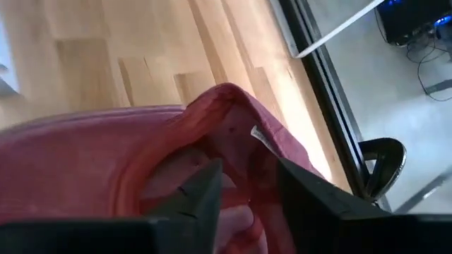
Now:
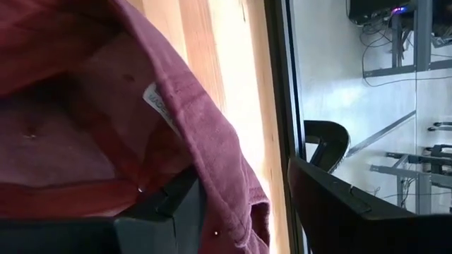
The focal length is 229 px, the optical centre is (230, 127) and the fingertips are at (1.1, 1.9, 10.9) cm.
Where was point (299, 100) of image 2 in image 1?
[348, 124]
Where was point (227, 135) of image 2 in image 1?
[299, 147]
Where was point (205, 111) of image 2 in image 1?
[285, 135]
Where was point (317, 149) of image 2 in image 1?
[376, 163]
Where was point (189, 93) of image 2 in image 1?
[276, 127]
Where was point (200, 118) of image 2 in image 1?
[283, 139]
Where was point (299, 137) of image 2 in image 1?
[357, 154]
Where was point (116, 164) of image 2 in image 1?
[233, 180]
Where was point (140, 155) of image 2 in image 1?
[244, 174]
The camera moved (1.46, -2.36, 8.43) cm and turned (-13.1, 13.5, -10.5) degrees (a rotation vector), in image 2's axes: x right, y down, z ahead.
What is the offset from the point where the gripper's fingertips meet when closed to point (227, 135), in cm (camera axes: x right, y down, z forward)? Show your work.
Match in image 1: (299, 147)
Lens distortion: small
Without the rotation = (299, 147) rotated by (13.1, -13.5, 10.5) degrees = (243, 102)
Disparity in y = 102 − 135 = -33 px
Pixels from centre = 102 − 127 = -25 px
Depth = (focal length × move down − pixels from centre × move ahead) / disparity = (229 × (-2.36) − (-25) × 8.43) / (-33) = (-540.44 − (-210.75)) / (-33) = -329.69 / (-33) = 10.0 cm
Right of the camera = (x − centre x) × depth / focal length = (227 − 230) × 10.0 / 229 = -0.1 cm
Down from the camera = (y − centre y) × depth / focal length = (135 − 127) × 10.0 / 229 = 0.3 cm
From the fingertips = (right, down, depth) − fingertips = (-0.1, 0.3, 10.0) − (1.1, 1.9, 10.9) = (-1.2, -1.6, -0.9) cm
Between the fingers? maybe
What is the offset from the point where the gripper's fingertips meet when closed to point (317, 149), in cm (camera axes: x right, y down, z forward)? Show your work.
Match in image 1: (376, 163)
Lens distortion: small
Without the rotation = (376, 163) rotated by (13.1, -13.5, 10.5) degrees = (304, 128)
Disparity in y = 128 − 149 = -21 px
Pixels from centre = 128 − 127 = 1 px
Depth = (focal length × move down − pixels from centre × move ahead) / disparity = (229 × (-2.36) − 1 × 8.43) / (-21) = (-540.44 − 8.43) / (-21) = -548.87 / (-21) = 26.1 cm
Right of the camera = (x − centre x) × depth / focal length = (317 − 230) × 26.1 / 229 = 9.9 cm
Down from the camera = (y − centre y) × depth / focal length = (149 − 127) × 26.1 / 229 = 2.5 cm
From the fingertips = (right, down, depth) − fingertips = (9.9, 2.5, 26.1) − (1.1, 1.9, 10.9) = (8.8, 0.6, 15.2) cm
Between the fingers? no
